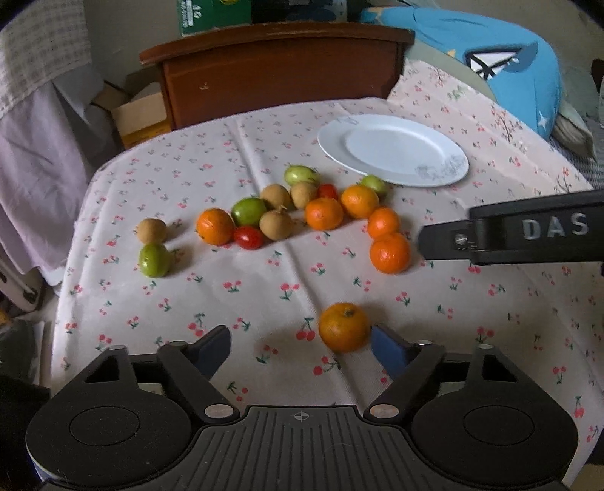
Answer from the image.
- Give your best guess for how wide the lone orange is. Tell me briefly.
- My estimate is 3.0 centimeters.
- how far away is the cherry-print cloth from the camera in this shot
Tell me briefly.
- 20.9 centimeters, roughly.
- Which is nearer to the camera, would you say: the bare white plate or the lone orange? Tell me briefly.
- the lone orange
